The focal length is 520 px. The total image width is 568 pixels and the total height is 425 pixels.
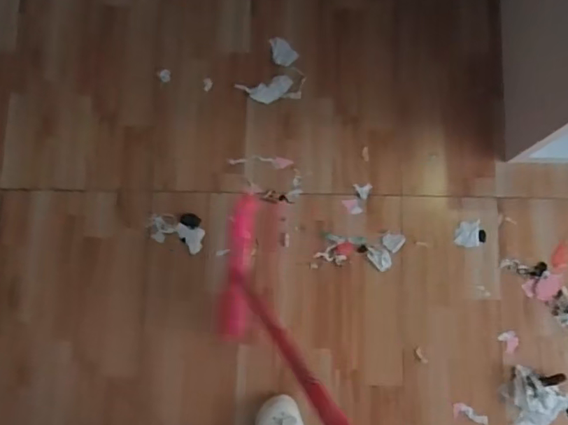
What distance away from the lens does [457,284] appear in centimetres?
119.8

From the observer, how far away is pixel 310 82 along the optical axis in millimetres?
1274

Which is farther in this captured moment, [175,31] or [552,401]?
[175,31]

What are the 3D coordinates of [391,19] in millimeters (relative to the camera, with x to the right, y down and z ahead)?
(269, -484, 1312)

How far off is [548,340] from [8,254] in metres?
1.242

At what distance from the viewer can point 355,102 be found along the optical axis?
1266 millimetres

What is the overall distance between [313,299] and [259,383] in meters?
0.222

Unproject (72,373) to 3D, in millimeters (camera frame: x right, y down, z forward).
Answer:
(-476, 363, 1180)

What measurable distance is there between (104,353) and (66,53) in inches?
28.75

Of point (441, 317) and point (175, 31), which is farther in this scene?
point (175, 31)

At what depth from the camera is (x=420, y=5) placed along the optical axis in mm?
1321

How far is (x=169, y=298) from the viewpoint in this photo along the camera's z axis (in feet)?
3.975

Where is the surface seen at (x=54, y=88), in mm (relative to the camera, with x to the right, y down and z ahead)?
(-554, -300, 1266)

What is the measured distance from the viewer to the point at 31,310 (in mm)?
1198

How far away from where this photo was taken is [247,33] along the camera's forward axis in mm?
1286

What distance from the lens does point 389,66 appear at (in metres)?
1.287

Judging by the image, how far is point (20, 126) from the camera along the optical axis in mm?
1257

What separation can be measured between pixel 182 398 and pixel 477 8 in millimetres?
1177

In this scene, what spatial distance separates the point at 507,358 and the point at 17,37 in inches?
54.95

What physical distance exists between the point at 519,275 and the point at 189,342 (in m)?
0.768
